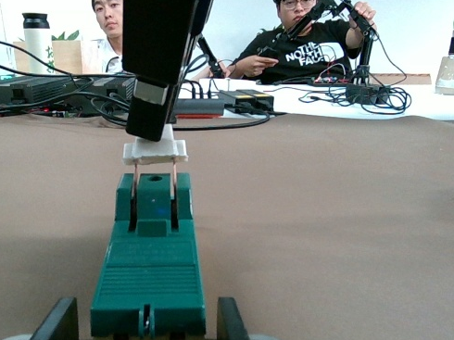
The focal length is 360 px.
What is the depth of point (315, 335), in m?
0.157
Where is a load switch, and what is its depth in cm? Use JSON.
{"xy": [150, 282], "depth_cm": 14.5}
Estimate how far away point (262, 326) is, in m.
0.162
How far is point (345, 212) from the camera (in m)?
0.273
